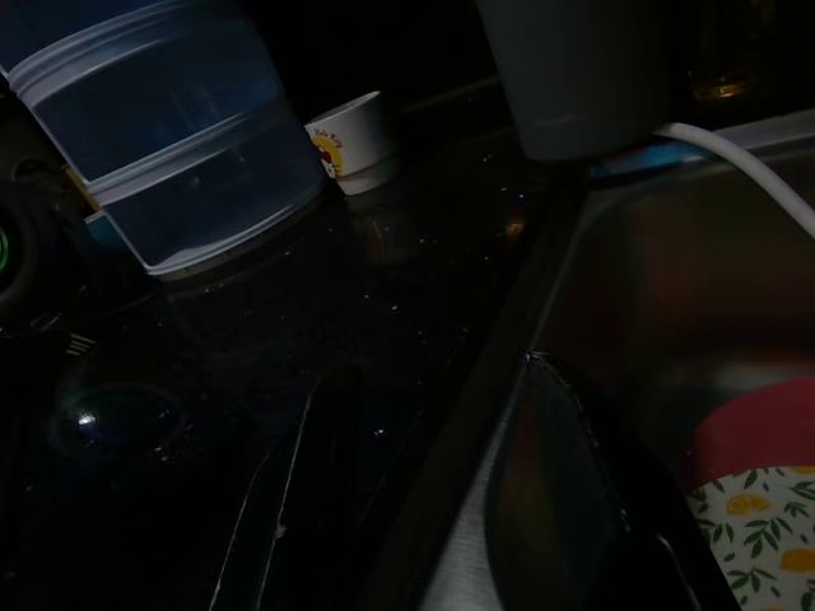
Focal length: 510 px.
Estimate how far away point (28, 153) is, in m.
0.695
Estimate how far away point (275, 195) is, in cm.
53.9
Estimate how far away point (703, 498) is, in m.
0.342
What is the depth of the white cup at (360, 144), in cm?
53.8
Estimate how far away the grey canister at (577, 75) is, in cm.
34.9
